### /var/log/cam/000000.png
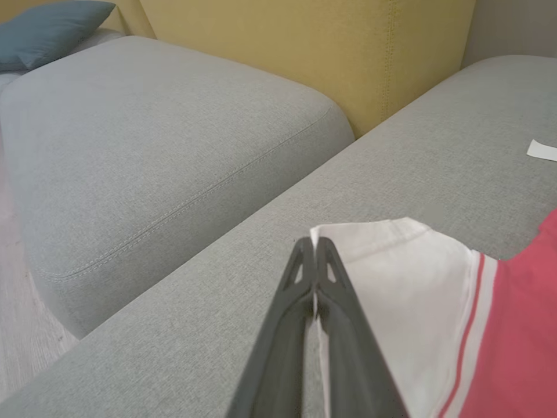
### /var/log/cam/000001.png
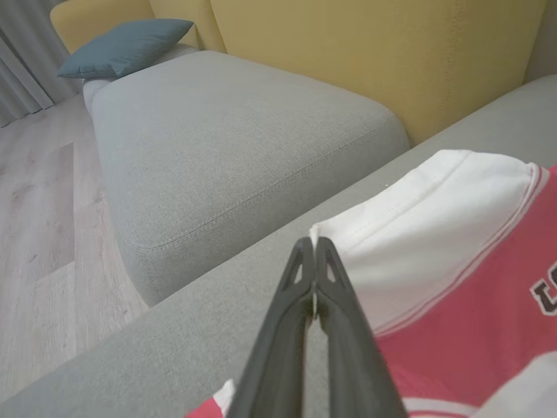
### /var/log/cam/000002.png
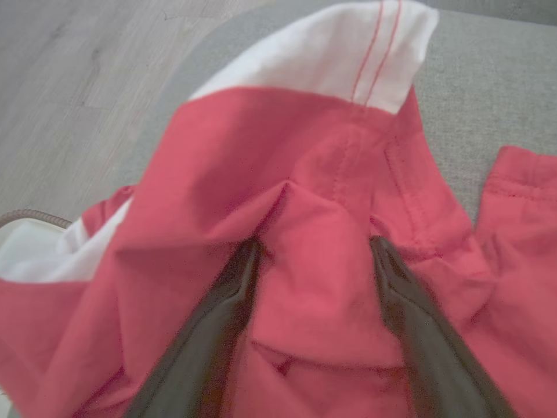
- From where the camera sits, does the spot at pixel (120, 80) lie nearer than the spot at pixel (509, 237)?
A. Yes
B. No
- B. No
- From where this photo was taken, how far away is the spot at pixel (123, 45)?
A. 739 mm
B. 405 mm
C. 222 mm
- A. 739 mm
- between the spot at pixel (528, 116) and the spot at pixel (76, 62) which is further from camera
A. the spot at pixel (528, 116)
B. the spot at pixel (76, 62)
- B. the spot at pixel (76, 62)
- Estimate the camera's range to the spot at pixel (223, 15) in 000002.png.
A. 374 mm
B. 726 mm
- B. 726 mm
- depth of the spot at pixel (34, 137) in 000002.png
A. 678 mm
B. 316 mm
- A. 678 mm
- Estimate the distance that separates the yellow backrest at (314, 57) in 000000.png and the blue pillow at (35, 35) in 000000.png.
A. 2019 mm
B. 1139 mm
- B. 1139 mm
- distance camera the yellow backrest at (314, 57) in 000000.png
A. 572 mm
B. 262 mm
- A. 572 mm
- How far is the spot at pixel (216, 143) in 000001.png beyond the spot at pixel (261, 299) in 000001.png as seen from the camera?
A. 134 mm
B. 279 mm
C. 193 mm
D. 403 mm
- B. 279 mm
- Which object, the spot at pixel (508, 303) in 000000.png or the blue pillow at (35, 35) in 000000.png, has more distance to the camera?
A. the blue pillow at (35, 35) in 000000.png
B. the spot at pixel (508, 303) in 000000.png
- A. the blue pillow at (35, 35) in 000000.png
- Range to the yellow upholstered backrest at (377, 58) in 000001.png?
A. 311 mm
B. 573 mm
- B. 573 mm
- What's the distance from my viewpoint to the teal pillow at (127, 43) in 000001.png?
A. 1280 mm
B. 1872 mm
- A. 1280 mm
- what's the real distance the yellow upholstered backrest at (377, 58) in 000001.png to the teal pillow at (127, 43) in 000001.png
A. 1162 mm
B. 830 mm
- A. 1162 mm
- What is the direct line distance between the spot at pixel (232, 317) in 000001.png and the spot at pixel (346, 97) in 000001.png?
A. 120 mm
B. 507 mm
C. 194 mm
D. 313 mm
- B. 507 mm
